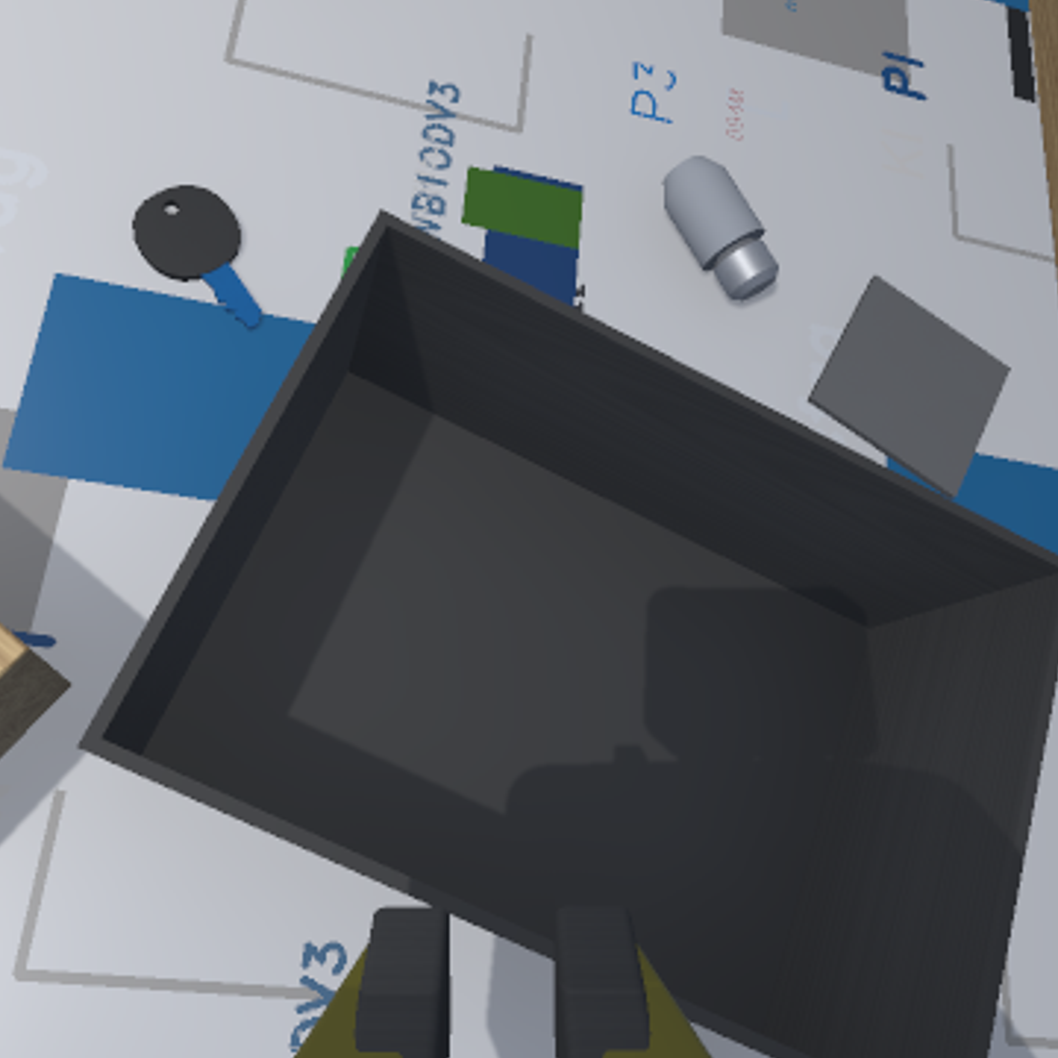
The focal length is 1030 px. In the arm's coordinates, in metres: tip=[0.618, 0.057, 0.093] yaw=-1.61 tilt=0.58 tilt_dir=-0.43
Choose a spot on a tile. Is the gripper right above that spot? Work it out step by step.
Tile: at (909, 386)
Spot straight below the gripper: (323, 868)
Offset right in the picture ≈ 0.172 m
Offset up in the picture ≈ 0.137 m
Picture right, in the arm's axes = (cos(yaw), sin(yaw)) = (cos(-1.61), sin(-1.61)) = (-0.039, -0.999)
Picture up, in the arm's axes = (-sin(yaw), cos(yaw)) = (0.999, -0.039)
Move = offset right * picture right + offset up * picture up = 0.172 * (-0.039, -0.999) + 0.137 * (0.999, -0.039) = (0.130, -0.177) m
Goal = tip + move = (0.618, 0.057) + (0.130, -0.177) = (0.748, -0.120) m
Distance to move = sqrt(0.130^2 + (-0.177)^2) = 0.220 m
Lined up (within 0.02 m)? 0.220 >= 0.02, so no
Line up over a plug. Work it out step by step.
Plug: at (718, 227)
Spot straight below the gripper: (323, 868)
Offset right in the picture ≈ 0.102 m
Offset up in the picture ≈ 0.173 m
Picture right, in the arm's axes = (cos(yaw), sin(yaw)) = (cos(-1.61), sin(-1.61)) = (-0.039, -0.999)
Picture up, in the arm's axes = (-sin(yaw), cos(yaw)) = (0.999, -0.039)
Move = offset right * picture right + offset up * picture up = 0.102 * (-0.039, -0.999) + 0.173 * (0.999, -0.039) = (0.169, -0.109) m
Goal = tip + move = (0.618, 0.057) + (0.169, -0.109) = (0.787, -0.052) m
Distance to move = sqrt(0.169^2 + (-0.109)^2) = 0.201 m
Lined up already (within 0.02 m)? 0.201 >= 0.02, so no
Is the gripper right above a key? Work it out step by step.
Key: at (195, 245)
Spot straight below the gripper: (323, 868)
Offset right in the picture ≈ -0.042 m
Offset up in the picture ≈ 0.155 m
Picture right, in the arm's axes = (cos(yaw), sin(yaw)) = (cos(-1.61), sin(-1.61)) = (-0.039, -0.999)
Picture up, in the arm's axes = (-sin(yaw), cos(yaw)) = (0.999, -0.039)
Move = offset right * picture right + offset up * picture up = -0.042 * (-0.039, -0.999) + 0.155 * (0.999, -0.039) = (0.156, 0.036) m
Goal = tip + move = (0.618, 0.057) + (0.156, 0.036) = (0.774, 0.093) m
Distance to move = sqrt(0.156^2 + 0.036^2) = 0.160 m
Lined up (within 0.02 m)? 0.160 >= 0.02, so no
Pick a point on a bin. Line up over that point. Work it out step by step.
Bin: at (618, 671)
Spot straight below the gripper: (323, 868)
Offset right in the picture ≈ 0.072 m
Offset up in the picture ≈ 0.047 m
Picture right, in the arm's axes = (cos(yaw), sin(yaw)) = (cos(-1.61), sin(-1.61)) = (-0.039, -0.999)
Picture up, in the arm's axes = (-sin(yaw), cos(yaw)) = (0.999, -0.039)
Move = offset right * picture right + offset up * picture up = 0.072 * (-0.039, -0.999) + 0.047 * (0.999, -0.039) = (0.044, -0.074) m
Goal = tip + move = (0.618, 0.057) + (0.044, -0.074) = (0.662, -0.017) m
Distance to move = sqrt(0.044^2 + (-0.074)^2) = 0.086 m
Lined up already (within 0.02 m)? 0.086 >= 0.02, so no
